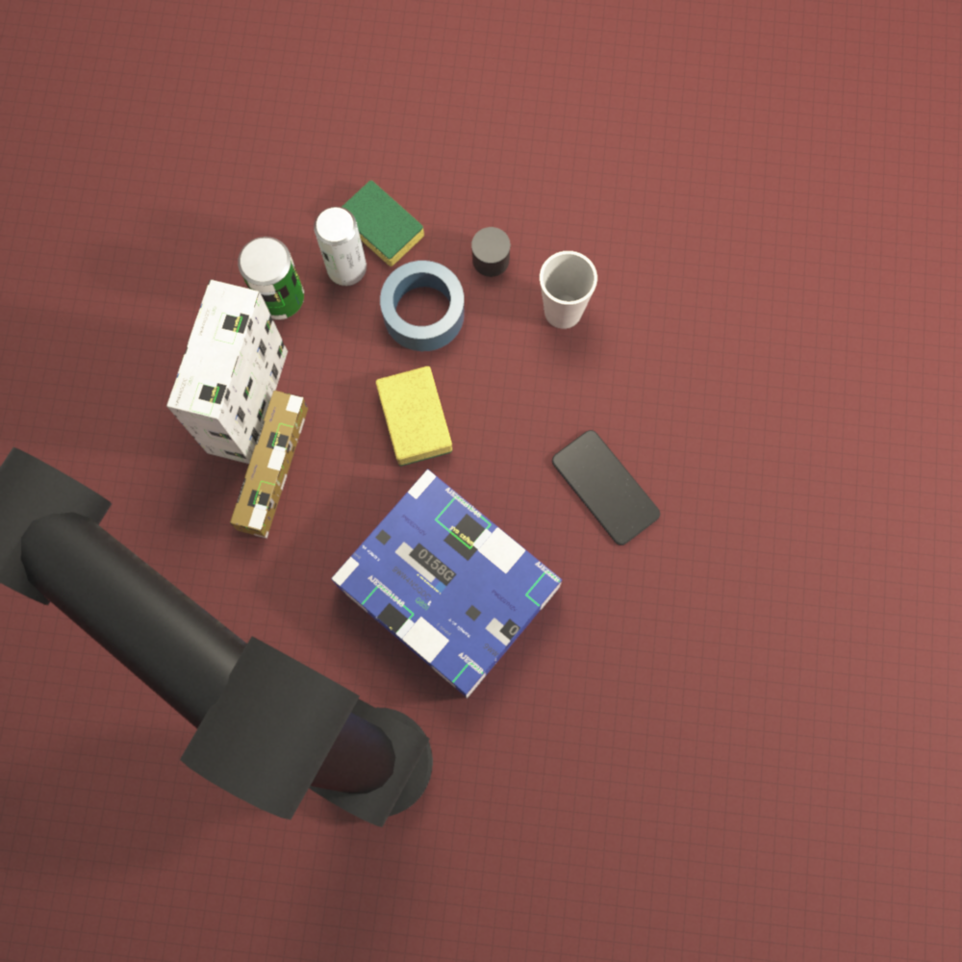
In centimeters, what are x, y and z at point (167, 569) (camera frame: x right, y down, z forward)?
(-39.9, 11.3, 153.2)

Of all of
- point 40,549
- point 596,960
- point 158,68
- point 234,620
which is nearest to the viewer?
point 40,549

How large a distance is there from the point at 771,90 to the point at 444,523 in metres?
0.781

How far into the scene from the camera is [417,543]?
58.01 inches

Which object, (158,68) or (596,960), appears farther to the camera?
(158,68)

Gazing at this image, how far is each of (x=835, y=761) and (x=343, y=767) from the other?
69.4 centimetres

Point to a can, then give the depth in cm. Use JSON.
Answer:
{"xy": [271, 276], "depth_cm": 149.6}

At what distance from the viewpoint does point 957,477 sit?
155.4 centimetres

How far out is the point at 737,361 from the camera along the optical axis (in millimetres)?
1594

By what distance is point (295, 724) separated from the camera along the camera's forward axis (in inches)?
35.33

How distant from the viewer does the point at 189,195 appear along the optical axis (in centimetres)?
165.7

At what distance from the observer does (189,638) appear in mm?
950

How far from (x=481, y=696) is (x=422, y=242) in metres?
0.614

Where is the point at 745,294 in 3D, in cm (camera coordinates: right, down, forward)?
(35.5, -25.0, 161.7)

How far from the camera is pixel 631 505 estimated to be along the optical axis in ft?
5.051

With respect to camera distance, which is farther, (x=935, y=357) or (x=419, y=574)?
(x=935, y=357)

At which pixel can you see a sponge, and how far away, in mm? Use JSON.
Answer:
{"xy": [383, 223], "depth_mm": 1614}

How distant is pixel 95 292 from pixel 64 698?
54.0 centimetres

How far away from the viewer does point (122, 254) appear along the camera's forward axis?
163.7 cm
